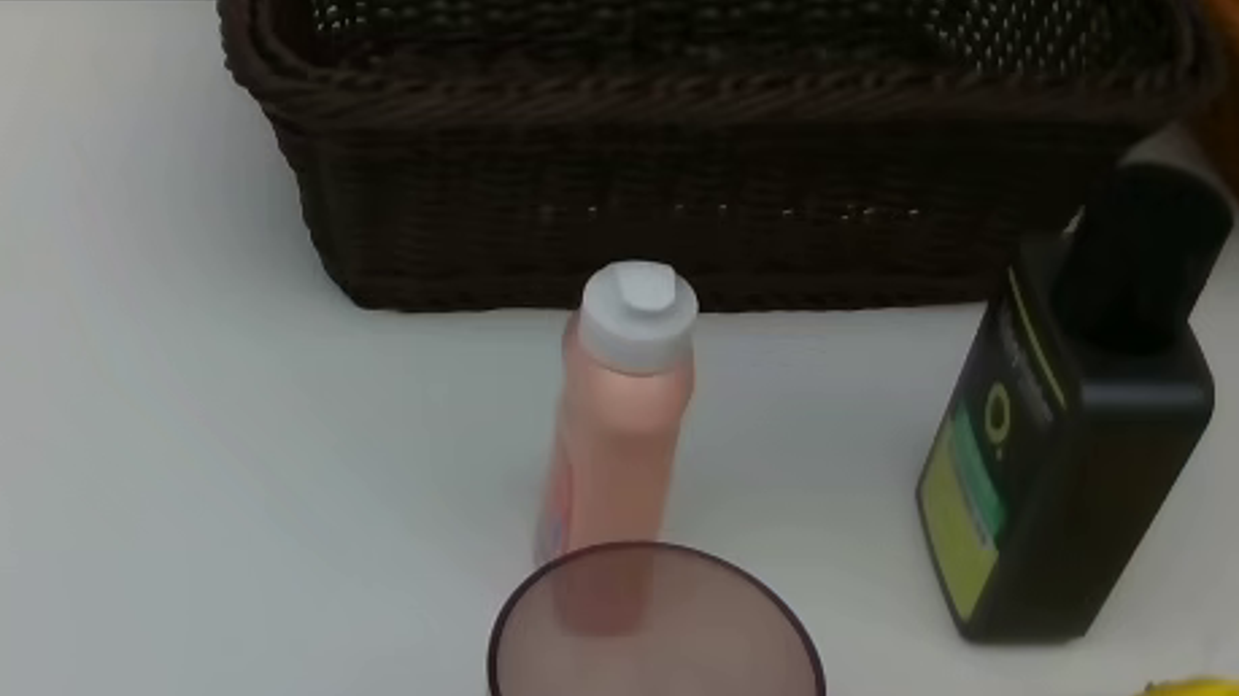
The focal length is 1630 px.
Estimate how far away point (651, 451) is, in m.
0.419
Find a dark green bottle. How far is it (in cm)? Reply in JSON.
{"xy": [1081, 406], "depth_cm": 38.4}
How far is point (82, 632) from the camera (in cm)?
47.3
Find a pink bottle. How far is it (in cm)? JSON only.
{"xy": [630, 333], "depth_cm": 39.1}
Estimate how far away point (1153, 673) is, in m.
0.476
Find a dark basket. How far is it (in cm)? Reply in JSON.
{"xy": [805, 82], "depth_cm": 47.1}
